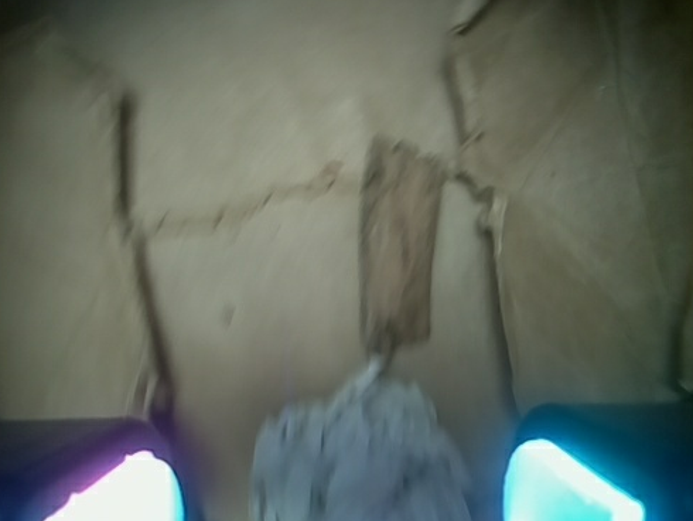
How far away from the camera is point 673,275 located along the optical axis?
14.3 centimetres

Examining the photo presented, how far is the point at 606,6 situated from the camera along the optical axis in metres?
0.139

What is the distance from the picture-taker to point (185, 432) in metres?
0.138

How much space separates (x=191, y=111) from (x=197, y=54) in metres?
0.017

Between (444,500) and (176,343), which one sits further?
(176,343)

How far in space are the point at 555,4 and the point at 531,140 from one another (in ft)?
0.134

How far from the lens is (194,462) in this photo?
13.8cm

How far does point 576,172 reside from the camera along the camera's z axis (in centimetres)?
14.4

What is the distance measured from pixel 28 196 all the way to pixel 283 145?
77 mm

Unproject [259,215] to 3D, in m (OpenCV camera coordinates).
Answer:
(-0.026, -0.013, 0.139)

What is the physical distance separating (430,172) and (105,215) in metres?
0.097

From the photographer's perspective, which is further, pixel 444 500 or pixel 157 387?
pixel 157 387

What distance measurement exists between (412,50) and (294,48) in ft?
0.114

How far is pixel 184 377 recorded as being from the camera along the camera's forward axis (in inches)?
5.41

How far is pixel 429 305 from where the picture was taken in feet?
0.467

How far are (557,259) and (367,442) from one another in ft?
0.263

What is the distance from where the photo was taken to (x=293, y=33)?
138 mm

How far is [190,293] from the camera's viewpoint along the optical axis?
0.450 feet

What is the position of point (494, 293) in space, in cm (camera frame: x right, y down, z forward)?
(4.5, 1.0, 14.3)

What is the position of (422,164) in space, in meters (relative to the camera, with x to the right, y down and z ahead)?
(0.023, -0.028, 0.142)
